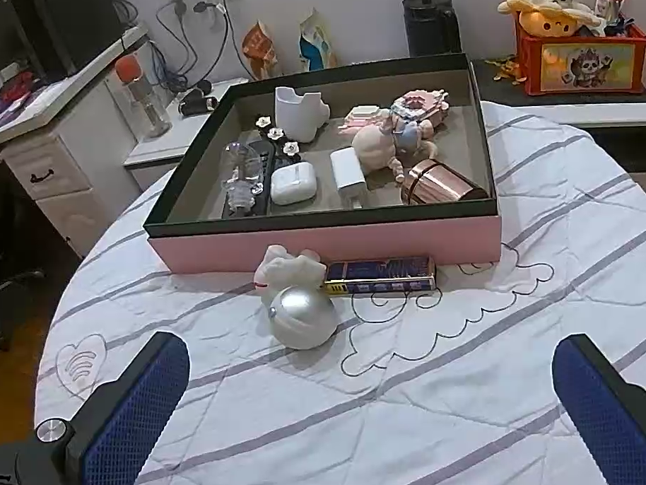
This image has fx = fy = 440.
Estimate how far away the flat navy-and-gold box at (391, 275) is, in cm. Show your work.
Real size: about 7.9 cm
Endpoints: (325, 280), (435, 272)
Size in the image = sqrt((435 - 325)^2 + (280 - 272)^2) = 110 px
Depth = focal length * real size / size in the image = 440 * 7.9 / 110 = 31.6 cm
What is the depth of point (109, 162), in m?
1.078
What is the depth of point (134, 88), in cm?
106.0
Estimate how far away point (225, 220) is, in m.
0.311
